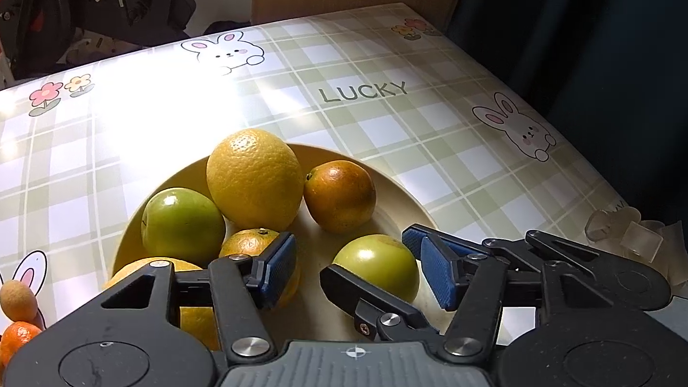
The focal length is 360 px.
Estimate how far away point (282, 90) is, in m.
0.322
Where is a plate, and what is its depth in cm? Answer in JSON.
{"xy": [311, 318], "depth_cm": 18.8}
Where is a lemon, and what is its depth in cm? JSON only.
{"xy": [255, 178], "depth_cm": 18.8}
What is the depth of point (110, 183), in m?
0.219
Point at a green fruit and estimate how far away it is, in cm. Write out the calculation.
Pixel: (378, 259)
Endpoints: (348, 243), (419, 280)
Size in the image = √((419 - 348)² + (280 - 243)²) = 80 px
True size ≈ 4.0 cm
Depth = focal length · true size / size in the image = 360 · 4.0 / 80 = 18.0 cm
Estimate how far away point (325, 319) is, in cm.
19.0
